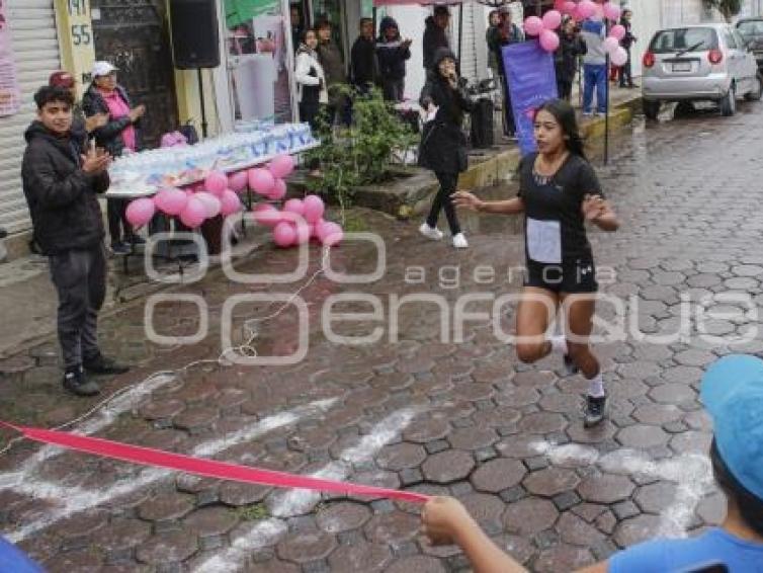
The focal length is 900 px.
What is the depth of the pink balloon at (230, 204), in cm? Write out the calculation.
Edge pixels: (227, 189), (227, 215)
True span ~ 24.6 cm
Span in pixels = 215 - 189 = 26 px
Distance from the camera = focal length * true span / span in pixels = 900 * 24.6 / 26 = 851.5 cm
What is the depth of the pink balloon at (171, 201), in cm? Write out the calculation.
Edge pixels: (154, 198), (188, 198)
True span ~ 29.3 cm
Span in pixels = 188 - 154 = 34 px
Distance from the camera = focal length * true span / span in pixels = 900 * 29.3 / 34 = 775.6 cm
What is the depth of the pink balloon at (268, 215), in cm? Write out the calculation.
Edge pixels: (254, 215), (280, 215)
True span ~ 26.5 cm
Span in pixels = 280 - 254 = 26 px
Distance from the camera = focal length * true span / span in pixels = 900 * 26.5 / 26 = 917.3 cm
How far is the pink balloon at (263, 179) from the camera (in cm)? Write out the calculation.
Edge pixels: (261, 167), (261, 194)
True span ~ 26.7 cm
Span in pixels = 194 - 167 = 27 px
Distance from the camera = focal length * true span / span in pixels = 900 * 26.7 / 27 = 890.0 cm
